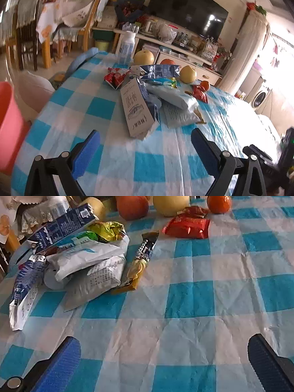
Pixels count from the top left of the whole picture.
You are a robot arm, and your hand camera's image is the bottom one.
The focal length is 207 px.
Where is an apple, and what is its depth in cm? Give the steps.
Pixel: (132, 205)
Edge pixels: (117, 209), (148, 200)
Apparent size = √((148 − 117)² + (209 − 200)²) = 32 px
Actual size ≈ 7.3 cm
Depth = focal length × actual size / apparent size = 207 × 7.3 / 32 = 47.2 cm
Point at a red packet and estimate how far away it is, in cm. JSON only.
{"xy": [187, 225], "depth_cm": 35.2}
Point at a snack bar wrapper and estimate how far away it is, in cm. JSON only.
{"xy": [139, 259], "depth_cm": 29.8}
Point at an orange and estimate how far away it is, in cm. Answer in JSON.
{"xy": [218, 201], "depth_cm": 38.7}
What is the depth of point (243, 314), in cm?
20.7
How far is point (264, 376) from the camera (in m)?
0.086
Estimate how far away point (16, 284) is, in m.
0.244
